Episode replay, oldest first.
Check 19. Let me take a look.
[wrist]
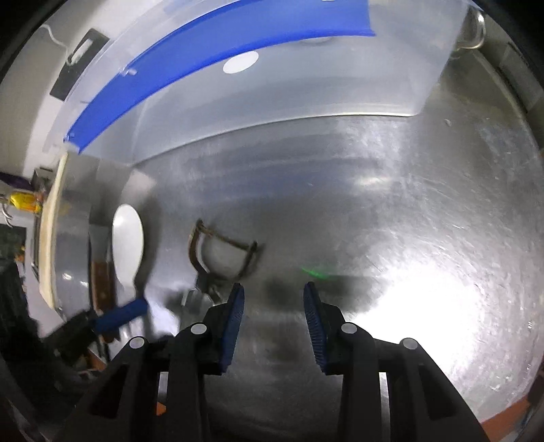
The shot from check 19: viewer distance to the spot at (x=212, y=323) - 8.6 centimeters
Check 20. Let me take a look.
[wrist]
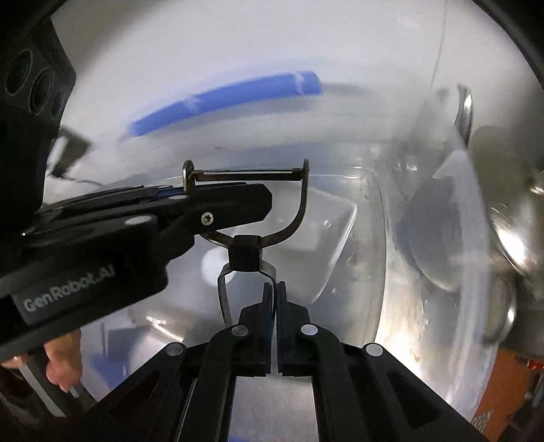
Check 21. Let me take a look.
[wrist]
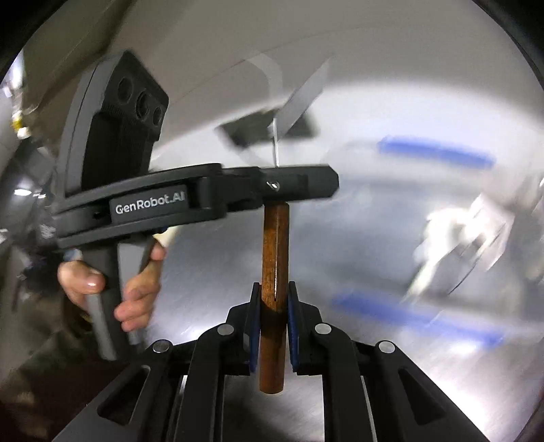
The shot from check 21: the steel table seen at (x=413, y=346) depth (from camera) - 19.4 centimeters
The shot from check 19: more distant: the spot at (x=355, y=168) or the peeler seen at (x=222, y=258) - the peeler seen at (x=222, y=258)
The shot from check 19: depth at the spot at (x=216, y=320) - 8.8 centimeters
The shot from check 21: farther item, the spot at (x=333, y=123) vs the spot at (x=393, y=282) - the spot at (x=333, y=123)
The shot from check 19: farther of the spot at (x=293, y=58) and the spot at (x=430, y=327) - the spot at (x=293, y=58)
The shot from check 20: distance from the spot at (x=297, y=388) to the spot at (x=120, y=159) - 43.5 centimeters
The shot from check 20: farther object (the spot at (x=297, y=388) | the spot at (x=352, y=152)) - the spot at (x=352, y=152)
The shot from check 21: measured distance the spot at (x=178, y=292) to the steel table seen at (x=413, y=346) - 44.6 centimeters
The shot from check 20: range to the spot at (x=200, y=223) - 7.7 centimeters
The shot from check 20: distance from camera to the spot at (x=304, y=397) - 16.2 centimeters
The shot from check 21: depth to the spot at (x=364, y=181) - 39.0 centimeters
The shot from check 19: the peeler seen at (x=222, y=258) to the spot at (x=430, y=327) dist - 16.4 centimeters
